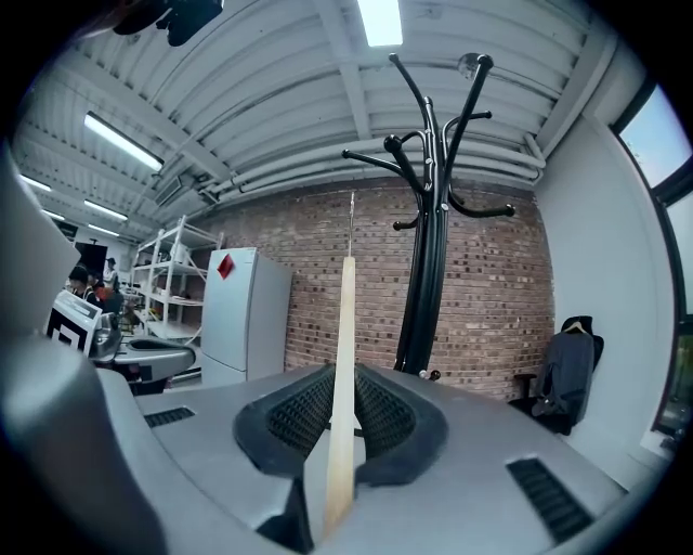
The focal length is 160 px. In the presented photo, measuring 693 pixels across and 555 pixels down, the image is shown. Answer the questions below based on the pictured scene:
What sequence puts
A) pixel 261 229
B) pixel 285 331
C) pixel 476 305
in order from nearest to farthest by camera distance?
pixel 476 305 < pixel 285 331 < pixel 261 229

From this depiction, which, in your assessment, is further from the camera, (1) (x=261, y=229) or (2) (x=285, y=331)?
(1) (x=261, y=229)

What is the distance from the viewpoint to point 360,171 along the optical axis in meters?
1.45

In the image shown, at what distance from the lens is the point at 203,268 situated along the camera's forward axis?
1.99 meters

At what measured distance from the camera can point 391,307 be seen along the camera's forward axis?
132.8cm

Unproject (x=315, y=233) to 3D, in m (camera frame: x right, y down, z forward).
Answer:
(-0.303, -0.474, 1.599)

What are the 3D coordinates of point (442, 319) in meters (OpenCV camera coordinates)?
(0.790, 0.315, 1.211)

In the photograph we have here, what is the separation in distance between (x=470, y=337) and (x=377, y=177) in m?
1.76

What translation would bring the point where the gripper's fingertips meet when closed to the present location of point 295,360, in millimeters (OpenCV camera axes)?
(-483, 717, 1352)

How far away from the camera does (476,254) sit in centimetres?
120.3

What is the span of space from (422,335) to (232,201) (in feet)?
9.36

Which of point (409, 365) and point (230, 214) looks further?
point (230, 214)

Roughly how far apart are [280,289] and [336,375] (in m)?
1.37

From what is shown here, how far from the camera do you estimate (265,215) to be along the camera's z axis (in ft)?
5.95

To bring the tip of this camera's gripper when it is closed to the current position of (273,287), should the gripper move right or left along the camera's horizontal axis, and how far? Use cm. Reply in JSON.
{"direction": "left", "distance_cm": 56.8}

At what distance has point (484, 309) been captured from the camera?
3.693 ft

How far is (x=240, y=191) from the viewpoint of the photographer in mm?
1681

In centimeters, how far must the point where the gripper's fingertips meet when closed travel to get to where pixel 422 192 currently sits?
24.8

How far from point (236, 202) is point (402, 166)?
2685 millimetres

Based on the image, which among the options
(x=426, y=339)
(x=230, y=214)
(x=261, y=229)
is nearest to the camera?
(x=426, y=339)

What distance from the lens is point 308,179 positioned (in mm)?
1565

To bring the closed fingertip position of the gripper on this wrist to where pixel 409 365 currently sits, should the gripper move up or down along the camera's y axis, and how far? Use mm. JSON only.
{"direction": "down", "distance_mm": 67}

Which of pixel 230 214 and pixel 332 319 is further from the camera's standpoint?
pixel 230 214

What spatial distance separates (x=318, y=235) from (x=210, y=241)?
4.918ft

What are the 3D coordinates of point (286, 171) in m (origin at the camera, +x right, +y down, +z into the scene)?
(-0.636, -1.169, 1.514)

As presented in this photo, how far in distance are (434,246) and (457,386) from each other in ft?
4.96

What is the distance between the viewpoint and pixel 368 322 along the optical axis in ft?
4.45
